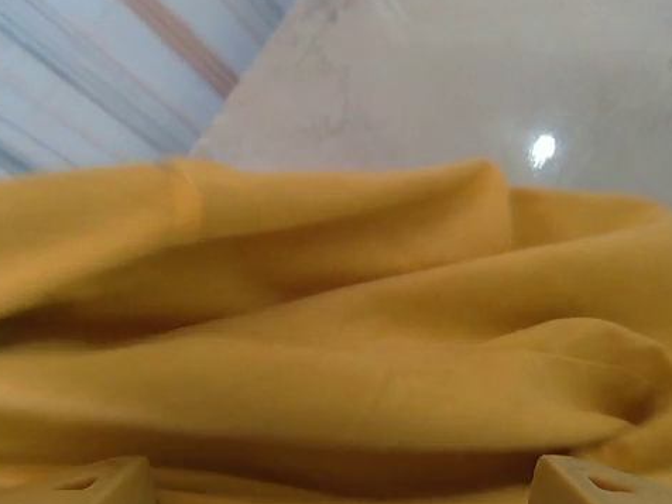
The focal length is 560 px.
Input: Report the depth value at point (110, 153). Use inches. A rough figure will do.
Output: About 26in.
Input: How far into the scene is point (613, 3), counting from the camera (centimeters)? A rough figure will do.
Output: About 41cm.
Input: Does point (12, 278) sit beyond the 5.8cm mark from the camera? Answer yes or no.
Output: Yes.
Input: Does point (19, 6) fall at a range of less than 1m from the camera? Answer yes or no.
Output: Yes.
